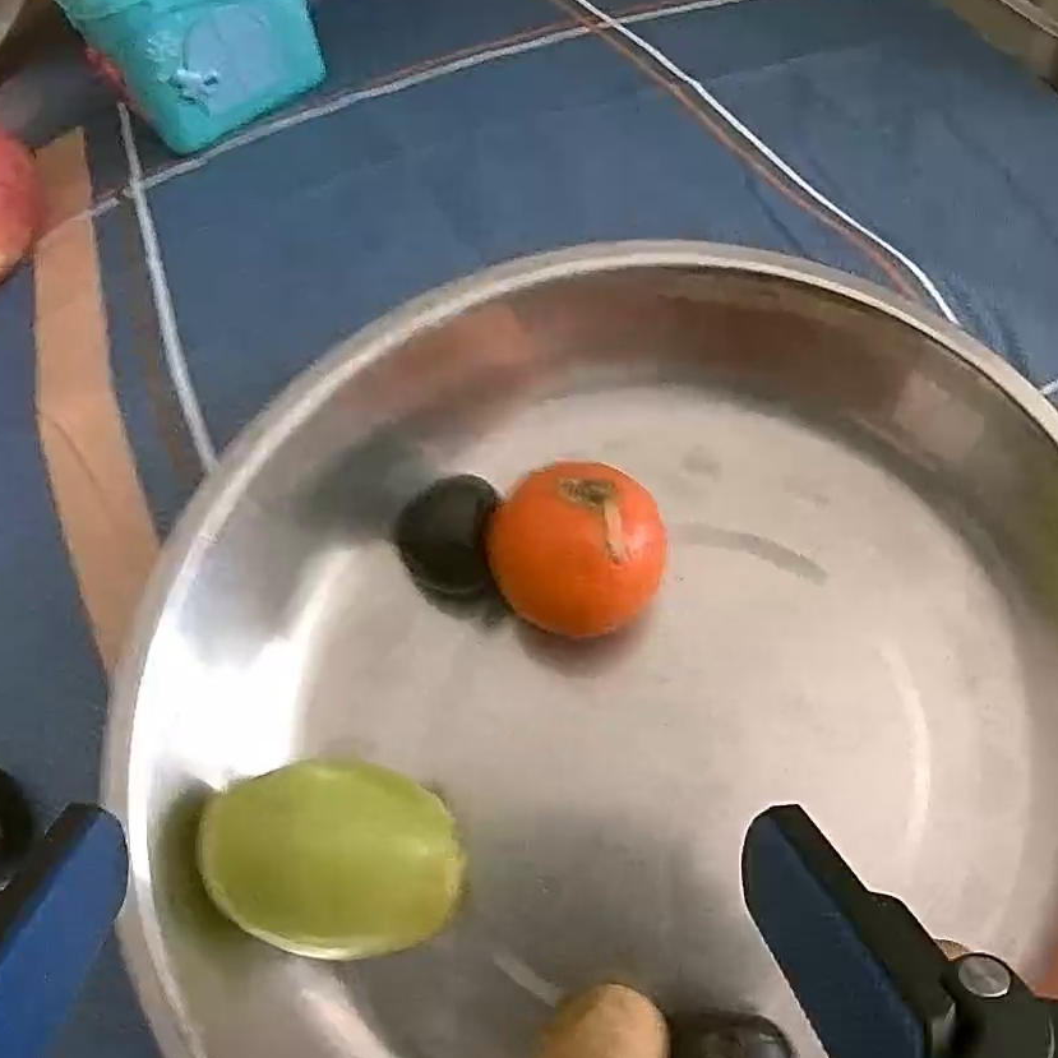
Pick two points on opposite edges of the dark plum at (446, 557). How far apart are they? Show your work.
Physical span ≈ 2.8 cm
Opposite edges: (443, 478), (449, 604)
Apparent span = √((449 - 443)² + (604 - 478)²) = 126 px
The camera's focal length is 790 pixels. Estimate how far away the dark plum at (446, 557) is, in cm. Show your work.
Distance = focal length × physical span / apparent span = 790 × 2.8 / 126 = 17.6 cm
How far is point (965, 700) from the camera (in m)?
0.149
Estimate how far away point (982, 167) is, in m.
0.199
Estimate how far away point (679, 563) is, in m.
0.173
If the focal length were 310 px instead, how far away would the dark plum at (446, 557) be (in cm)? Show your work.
Distance = focal length × physical span / apparent span = 310 × 2.8 / 126 = 6.9 cm
